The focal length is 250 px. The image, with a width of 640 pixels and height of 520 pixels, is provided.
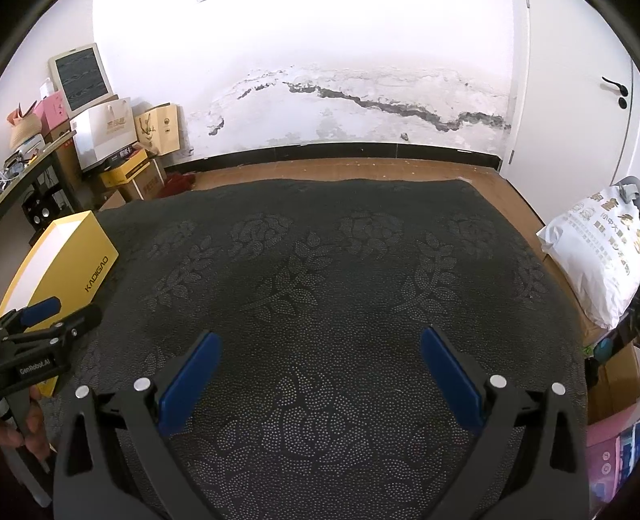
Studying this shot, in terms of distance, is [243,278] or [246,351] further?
[243,278]

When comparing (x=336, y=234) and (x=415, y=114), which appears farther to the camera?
(x=415, y=114)

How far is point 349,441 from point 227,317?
17.8 cm

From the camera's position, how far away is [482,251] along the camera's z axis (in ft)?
0.956

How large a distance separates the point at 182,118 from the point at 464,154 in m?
1.916

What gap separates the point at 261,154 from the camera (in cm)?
149.3

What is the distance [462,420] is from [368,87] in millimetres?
1533

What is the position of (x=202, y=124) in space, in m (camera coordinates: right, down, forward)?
(-0.776, -0.897, 1.321)

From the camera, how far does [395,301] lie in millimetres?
254

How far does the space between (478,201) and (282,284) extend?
0.369 m

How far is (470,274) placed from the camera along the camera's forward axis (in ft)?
0.874

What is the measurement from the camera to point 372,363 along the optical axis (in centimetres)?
21.0

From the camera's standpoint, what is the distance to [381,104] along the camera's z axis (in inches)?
48.27

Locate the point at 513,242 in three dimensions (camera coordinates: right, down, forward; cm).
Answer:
(30.1, -2.9, 30.0)

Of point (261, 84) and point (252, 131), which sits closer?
point (261, 84)

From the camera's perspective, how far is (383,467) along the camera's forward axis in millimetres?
141

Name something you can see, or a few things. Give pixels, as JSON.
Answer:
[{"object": "wood floor strip", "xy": [340, 175]}, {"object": "white sack", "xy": [595, 256]}]

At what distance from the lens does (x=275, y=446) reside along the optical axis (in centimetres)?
16.0
